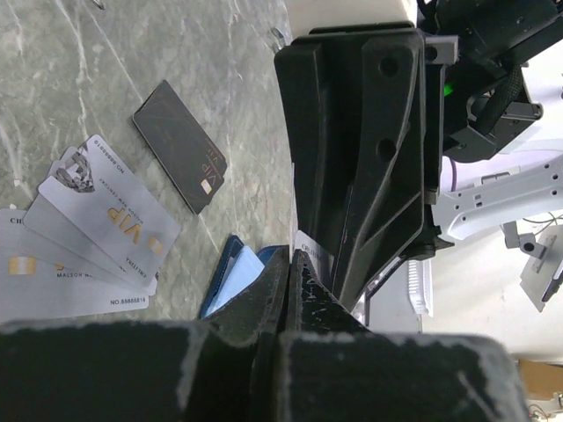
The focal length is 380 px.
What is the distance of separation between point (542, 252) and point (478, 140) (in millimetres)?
780

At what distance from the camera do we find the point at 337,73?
0.546 feet

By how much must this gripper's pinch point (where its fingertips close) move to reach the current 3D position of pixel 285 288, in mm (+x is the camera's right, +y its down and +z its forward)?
(-4, 3, -47)

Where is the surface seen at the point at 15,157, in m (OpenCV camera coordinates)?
(-0.132, -0.027, 0.198)

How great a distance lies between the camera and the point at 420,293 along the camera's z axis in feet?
3.051

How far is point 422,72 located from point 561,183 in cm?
36.8

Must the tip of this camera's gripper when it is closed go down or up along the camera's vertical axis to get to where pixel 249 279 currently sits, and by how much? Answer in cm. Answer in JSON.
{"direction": "down", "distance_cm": 4.0}

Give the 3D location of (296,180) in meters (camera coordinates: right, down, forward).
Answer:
(0.007, -0.014, 0.177)

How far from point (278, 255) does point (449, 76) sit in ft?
0.664

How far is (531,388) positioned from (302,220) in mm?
2609

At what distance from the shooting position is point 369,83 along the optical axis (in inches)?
5.98

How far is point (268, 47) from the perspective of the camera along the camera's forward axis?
19.10 inches

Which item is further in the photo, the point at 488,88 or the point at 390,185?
the point at 488,88

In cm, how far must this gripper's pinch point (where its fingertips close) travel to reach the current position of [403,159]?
7.2

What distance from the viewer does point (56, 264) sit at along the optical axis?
8.02 inches

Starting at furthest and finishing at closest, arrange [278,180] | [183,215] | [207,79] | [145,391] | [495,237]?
[495,237] → [278,180] → [207,79] → [183,215] → [145,391]

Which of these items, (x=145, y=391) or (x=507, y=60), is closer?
(x=145, y=391)

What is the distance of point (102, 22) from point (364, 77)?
0.662 feet

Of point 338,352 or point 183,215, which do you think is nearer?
point 338,352

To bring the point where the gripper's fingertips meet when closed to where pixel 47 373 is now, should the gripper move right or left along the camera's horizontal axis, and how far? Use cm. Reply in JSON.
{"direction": "left", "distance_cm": 2.5}

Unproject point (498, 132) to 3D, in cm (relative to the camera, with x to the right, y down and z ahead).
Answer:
(16.1, -5.9, 27.0)

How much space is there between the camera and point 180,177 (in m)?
0.296

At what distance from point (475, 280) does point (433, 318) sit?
1.483 ft

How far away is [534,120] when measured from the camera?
0.263m

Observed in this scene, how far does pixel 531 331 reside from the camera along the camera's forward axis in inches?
74.80

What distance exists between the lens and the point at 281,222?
0.426 m

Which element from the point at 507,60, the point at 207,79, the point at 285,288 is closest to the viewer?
the point at 285,288
